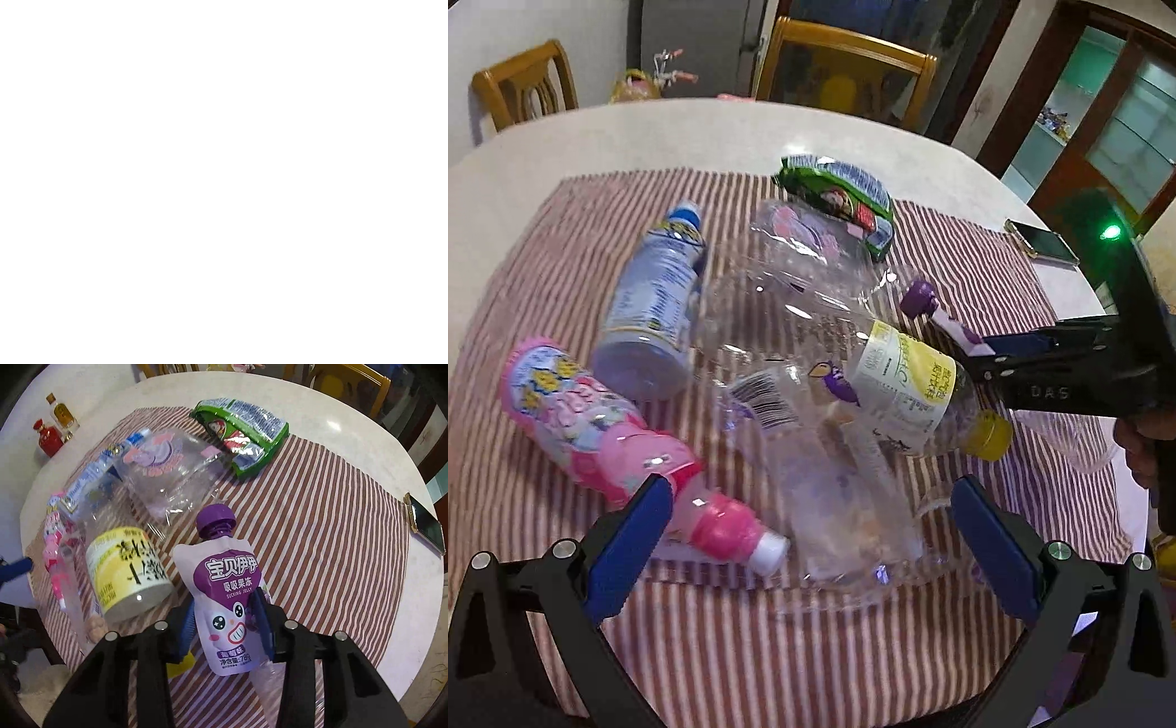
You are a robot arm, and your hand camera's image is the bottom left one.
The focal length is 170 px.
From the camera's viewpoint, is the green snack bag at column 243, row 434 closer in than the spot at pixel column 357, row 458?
yes
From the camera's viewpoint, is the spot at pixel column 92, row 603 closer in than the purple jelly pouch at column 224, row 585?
no
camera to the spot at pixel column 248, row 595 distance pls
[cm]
about 10.3 cm
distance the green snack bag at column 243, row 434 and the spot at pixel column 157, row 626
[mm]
about 172 mm
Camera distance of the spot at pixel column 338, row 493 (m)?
about 0.161 m
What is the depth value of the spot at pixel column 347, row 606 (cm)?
about 12.6 cm
